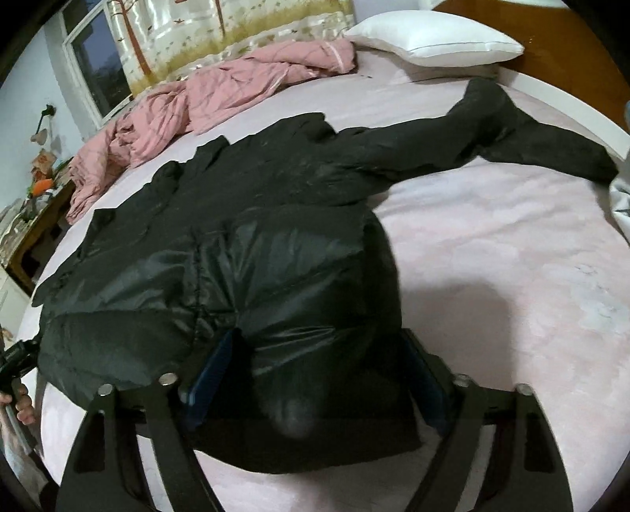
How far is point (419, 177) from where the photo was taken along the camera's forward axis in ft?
0.660

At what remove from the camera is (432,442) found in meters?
0.079

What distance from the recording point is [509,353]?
0.090 metres

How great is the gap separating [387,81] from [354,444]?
78.0cm

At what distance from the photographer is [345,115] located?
0.375 m

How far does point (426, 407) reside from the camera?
0.230ft

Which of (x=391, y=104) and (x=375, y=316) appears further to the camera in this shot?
(x=391, y=104)

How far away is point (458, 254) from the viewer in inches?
5.49

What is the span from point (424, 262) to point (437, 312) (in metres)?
0.037

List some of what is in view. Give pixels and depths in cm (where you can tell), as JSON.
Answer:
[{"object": "pillow", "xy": [437, 39]}, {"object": "matt pale pink bed sheet", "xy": [492, 244], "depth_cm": 13.5}, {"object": "black jacket", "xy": [244, 244], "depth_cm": 14.9}, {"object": "pink quilt", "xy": [221, 95], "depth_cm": 73.1}]

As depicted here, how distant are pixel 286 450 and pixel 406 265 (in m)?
0.123

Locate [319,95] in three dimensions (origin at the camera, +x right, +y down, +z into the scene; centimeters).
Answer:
(1.7, -46.7, 54.9)

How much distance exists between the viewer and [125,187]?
626mm

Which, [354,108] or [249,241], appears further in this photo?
[354,108]

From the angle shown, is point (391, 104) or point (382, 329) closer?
point (382, 329)

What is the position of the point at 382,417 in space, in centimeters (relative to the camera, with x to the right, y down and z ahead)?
(2.9, 6.4, 8.5)

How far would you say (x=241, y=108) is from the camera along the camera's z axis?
28.53 inches

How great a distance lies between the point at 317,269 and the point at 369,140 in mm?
131
